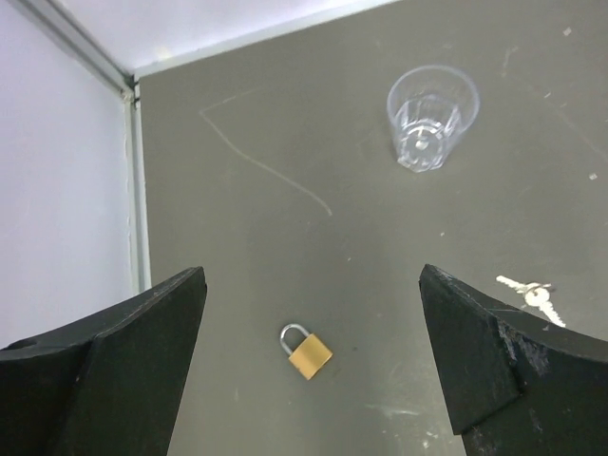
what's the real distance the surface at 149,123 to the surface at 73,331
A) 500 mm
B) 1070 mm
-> A)
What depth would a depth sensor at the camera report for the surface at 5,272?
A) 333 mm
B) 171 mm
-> A)
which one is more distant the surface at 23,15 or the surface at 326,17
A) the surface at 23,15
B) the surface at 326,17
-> B)
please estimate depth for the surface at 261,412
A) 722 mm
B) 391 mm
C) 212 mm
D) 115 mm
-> B)
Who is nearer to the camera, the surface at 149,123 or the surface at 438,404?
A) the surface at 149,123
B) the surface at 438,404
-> B)
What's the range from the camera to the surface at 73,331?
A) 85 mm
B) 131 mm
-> A)
